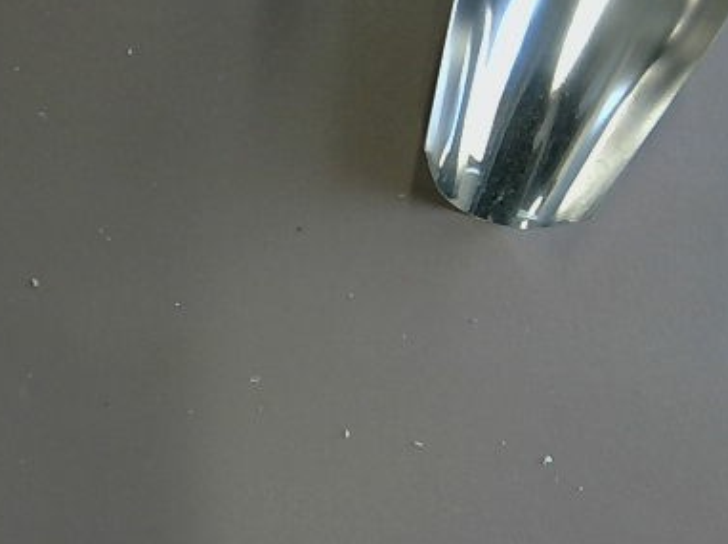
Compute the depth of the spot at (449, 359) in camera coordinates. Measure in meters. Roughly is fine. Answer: Approx. 0.36 m.
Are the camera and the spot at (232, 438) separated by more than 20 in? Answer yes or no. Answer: No.
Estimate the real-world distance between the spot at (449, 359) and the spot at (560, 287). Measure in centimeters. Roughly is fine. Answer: Approx. 5 cm.
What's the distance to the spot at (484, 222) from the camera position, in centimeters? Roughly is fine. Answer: Approx. 36 cm.
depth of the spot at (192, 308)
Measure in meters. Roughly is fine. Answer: Approx. 0.35 m.
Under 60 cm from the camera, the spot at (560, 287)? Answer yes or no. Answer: Yes.
